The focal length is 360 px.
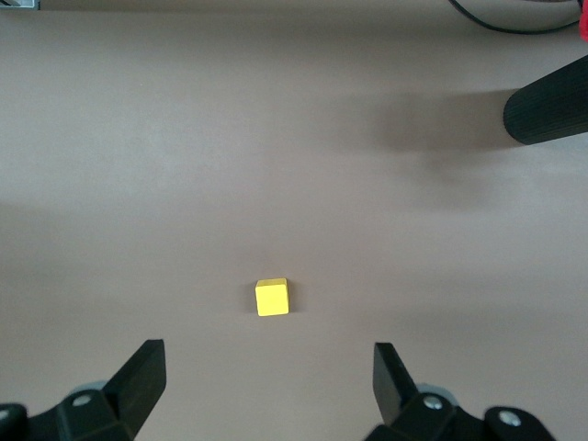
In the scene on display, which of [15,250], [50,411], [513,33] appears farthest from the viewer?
[15,250]

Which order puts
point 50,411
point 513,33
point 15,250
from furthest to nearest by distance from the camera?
1. point 15,250
2. point 513,33
3. point 50,411

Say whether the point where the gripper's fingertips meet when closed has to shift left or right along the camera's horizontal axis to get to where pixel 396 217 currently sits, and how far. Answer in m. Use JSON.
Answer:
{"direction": "right", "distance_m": 0.183}

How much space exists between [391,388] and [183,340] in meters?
0.594

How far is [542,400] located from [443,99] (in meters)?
0.560

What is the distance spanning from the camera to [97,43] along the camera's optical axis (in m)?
0.600

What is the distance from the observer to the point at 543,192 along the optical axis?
600 millimetres

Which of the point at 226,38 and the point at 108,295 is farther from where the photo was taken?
the point at 108,295

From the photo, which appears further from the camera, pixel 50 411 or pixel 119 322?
pixel 119 322

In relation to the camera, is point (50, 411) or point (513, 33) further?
point (513, 33)

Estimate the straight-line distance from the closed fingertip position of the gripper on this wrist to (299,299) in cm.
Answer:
47.1

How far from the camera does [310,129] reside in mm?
602

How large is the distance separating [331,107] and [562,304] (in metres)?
0.528

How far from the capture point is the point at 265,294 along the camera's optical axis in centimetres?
57.5

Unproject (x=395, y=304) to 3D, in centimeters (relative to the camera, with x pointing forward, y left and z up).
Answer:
(62.3, -17.4, -14.5)

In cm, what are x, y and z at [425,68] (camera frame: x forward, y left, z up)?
(58.8, -21.6, 25.6)

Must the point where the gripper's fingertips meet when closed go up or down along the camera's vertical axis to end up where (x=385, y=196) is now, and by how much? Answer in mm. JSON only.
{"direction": "up", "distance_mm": 104}

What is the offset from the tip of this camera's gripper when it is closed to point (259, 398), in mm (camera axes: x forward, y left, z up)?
(481, 56, -262)

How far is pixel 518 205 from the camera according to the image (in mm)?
603

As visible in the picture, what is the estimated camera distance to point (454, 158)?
0.600m

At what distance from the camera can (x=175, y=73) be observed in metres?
0.600

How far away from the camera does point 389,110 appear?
0.596m

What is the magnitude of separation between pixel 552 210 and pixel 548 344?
0.773ft

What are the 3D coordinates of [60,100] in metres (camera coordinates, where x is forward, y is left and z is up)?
(0.609, 0.409, 0.210)

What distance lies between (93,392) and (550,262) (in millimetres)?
708

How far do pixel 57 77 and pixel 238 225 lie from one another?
0.402 metres

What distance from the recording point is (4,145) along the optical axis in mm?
618
